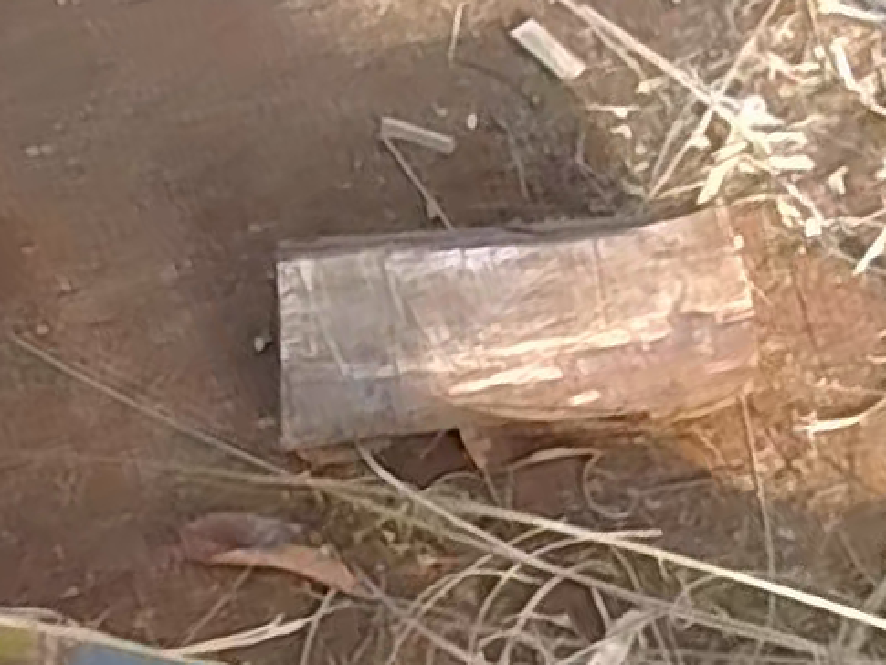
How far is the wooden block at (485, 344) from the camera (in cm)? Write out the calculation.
Endpoints: (277, 347), (754, 308)
Actual size ≈ 30.3 cm
Size in pixels = √((754 - 277)² + (347 - 308)²) = 479 px
Focal length ≈ 1270 px
Depth = focal length × actual size / size in pixels = 1270 × 30.3 / 479 = 80.3 cm
